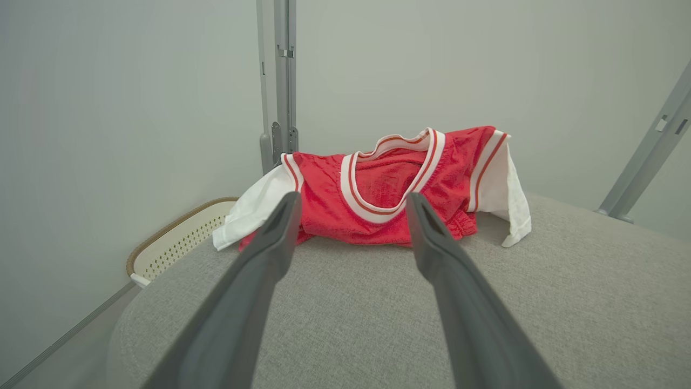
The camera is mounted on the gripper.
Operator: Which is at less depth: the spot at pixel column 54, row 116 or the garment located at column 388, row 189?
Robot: the garment located at column 388, row 189
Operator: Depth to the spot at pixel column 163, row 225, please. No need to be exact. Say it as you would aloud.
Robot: fifty-eight centimetres
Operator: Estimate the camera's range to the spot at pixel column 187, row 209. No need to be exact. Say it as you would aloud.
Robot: sixty-two centimetres
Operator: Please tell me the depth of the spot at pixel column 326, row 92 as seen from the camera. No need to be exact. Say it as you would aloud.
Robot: seventy-seven centimetres
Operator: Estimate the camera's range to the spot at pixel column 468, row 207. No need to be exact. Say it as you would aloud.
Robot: thirty centimetres
